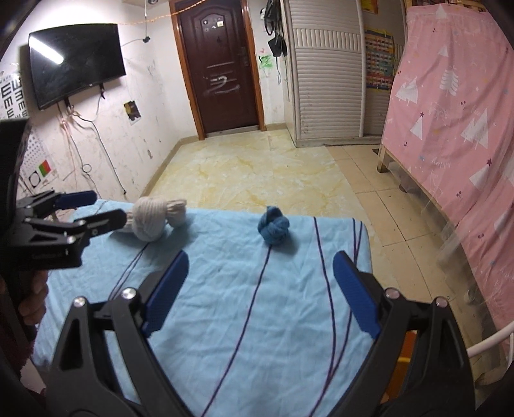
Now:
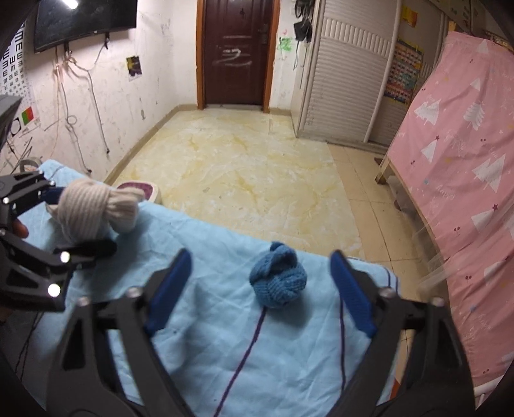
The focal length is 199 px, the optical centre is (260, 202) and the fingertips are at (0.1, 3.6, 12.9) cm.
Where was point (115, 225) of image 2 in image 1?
[173, 220]
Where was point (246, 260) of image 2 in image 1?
[256, 224]
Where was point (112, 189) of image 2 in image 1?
[166, 200]
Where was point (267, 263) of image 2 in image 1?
[265, 216]
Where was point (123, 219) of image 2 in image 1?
[178, 214]
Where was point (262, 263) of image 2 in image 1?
[263, 217]
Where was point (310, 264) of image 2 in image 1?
[295, 219]
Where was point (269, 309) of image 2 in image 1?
[272, 245]
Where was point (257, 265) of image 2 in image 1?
[260, 219]
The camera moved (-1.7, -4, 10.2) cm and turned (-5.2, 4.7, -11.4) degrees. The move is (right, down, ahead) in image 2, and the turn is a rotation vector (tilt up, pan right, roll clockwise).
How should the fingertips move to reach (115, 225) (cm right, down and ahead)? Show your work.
In image 1: (173, 220)
Lens distortion: too large to triangulate
Depth by eye ≈ 11.9 cm
Right of the camera ≈ -10.9 cm
Down from the camera ≈ 1.7 cm
From the fingertips = (right, down, depth) - fingertips = (-10.9, 1.7, 11.9) - (0.1, 3.6, 12.9) = (-11.0, -1.9, -1.0) cm
Between the fingers? no
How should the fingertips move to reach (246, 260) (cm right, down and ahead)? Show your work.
In image 1: (256, 224)
Lens distortion: small
With the camera's turn undone = (256, 224) rotated by (5.2, -4.7, 11.4) degrees = (237, 203)
Shift in y = 203 - 260 = -57 px
Pixels from centre = 203 - 202 = 1 px
Depth = (focal length * move down - pixels from centre * move ahead) / shift = (199 * (-4) - 1 * 10.2) / (-57) = (-796 - 10.2) / (-57) = -806.2 / (-57) = 14.1 cm
Right of the camera ≈ -1.0 cm
Down from the camera ≈ 4.3 cm
From the fingertips = (right, down, depth) - fingertips = (-1.0, 4.3, 14.1) - (0.1, 3.6, 12.9) = (-1.1, 0.7, 1.2) cm
Between the fingers? maybe
